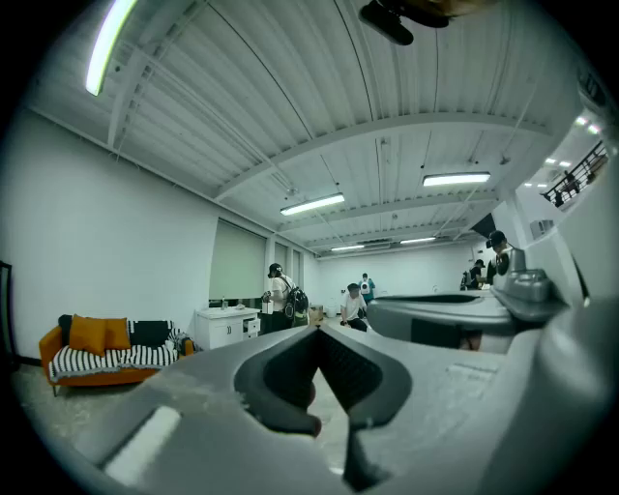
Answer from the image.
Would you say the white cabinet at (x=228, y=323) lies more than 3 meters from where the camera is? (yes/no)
no

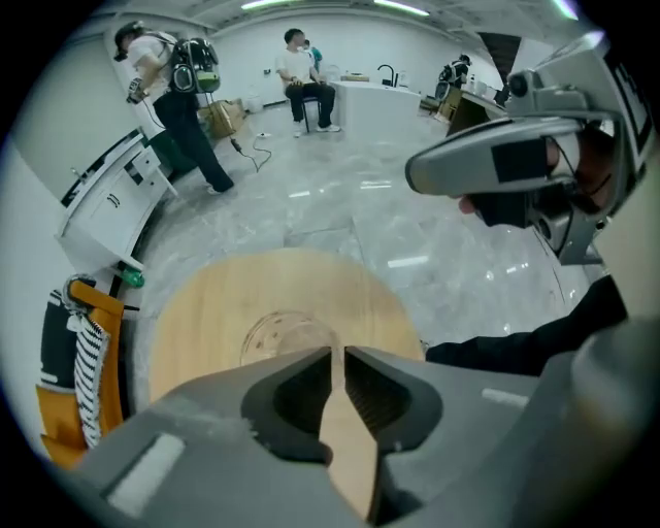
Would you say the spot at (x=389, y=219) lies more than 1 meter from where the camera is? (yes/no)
no

